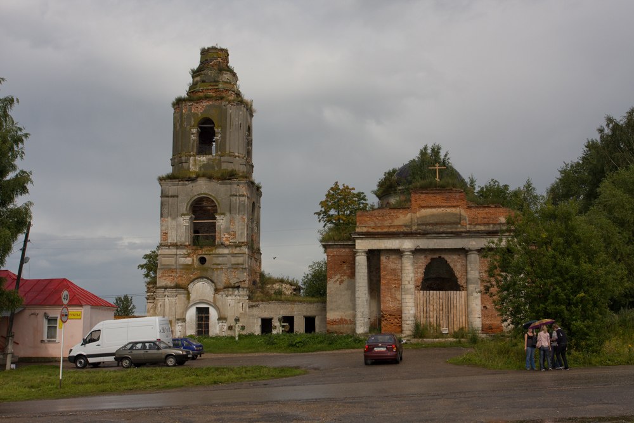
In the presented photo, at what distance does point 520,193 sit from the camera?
47.0 meters

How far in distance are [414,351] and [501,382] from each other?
1342 centimetres

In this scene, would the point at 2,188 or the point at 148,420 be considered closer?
the point at 148,420

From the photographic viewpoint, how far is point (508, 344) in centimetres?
2347

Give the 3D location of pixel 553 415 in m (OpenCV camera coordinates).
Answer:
(3.92, 3.37, 10.95)

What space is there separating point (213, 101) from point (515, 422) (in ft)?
108

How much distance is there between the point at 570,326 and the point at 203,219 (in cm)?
2555

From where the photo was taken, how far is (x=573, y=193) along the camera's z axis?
49656mm

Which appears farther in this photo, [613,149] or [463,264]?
[613,149]

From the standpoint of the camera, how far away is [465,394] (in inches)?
543

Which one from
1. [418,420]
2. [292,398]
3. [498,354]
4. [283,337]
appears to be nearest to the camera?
[418,420]

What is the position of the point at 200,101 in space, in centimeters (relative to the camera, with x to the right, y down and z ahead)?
(-714, -669, 4038)

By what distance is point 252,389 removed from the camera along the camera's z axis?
16.8 m

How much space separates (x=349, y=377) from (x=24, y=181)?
15.4 meters

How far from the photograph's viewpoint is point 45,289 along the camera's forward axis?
32219mm

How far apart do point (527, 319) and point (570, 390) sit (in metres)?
8.14

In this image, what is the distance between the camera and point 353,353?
2964cm

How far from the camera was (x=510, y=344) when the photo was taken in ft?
76.7

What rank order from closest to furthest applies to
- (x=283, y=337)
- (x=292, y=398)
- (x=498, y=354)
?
(x=292, y=398) < (x=498, y=354) < (x=283, y=337)

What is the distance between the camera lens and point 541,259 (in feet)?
71.1

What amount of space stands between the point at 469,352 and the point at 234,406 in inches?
574

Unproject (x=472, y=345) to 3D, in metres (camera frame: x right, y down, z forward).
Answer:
(7.19, 6.21, 30.70)

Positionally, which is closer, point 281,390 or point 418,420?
point 418,420
